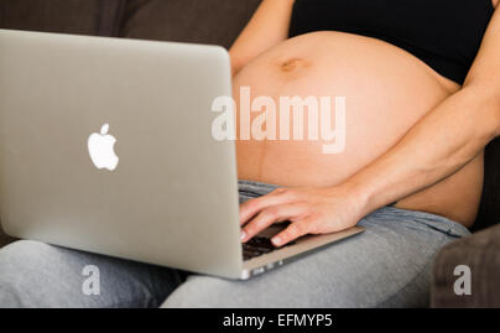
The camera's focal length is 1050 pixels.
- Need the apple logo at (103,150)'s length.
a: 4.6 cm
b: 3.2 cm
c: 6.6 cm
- a
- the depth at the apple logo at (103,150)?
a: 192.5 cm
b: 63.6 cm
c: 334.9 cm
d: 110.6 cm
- d
